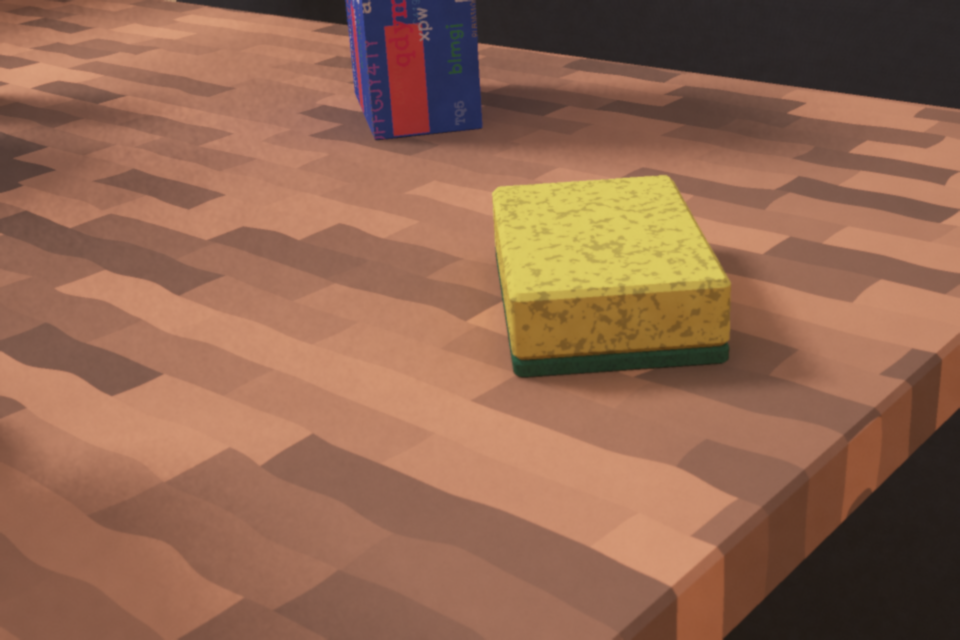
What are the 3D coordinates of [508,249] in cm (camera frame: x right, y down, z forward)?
(1.0, -2.4, 44.0)

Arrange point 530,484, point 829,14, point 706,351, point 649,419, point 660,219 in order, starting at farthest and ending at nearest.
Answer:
point 829,14 > point 660,219 > point 706,351 > point 649,419 > point 530,484

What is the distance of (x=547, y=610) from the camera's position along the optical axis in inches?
12.16

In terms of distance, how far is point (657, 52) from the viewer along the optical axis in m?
0.990

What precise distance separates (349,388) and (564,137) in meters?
0.272

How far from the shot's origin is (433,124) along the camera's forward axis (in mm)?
666

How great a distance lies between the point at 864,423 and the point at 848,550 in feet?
2.285

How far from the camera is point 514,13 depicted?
3.501 feet

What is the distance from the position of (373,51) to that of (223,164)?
0.301ft

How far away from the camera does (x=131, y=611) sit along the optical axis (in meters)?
0.318

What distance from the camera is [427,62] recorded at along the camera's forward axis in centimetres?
65.2

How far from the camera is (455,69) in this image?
65.6cm

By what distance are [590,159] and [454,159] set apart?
65 millimetres

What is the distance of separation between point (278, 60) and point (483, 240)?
0.359 meters

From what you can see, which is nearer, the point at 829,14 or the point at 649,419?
the point at 649,419

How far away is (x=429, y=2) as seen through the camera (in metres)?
0.641

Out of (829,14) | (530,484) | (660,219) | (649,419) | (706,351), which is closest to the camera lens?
(530,484)

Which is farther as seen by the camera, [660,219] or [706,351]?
[660,219]

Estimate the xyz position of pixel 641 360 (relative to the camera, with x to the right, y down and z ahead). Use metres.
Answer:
(0.051, 0.013, 0.416)

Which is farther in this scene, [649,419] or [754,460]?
[649,419]

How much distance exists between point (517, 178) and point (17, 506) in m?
0.298

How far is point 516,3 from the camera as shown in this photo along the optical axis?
41.81 inches

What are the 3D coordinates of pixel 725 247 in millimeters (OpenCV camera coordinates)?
(95, -28, 508)
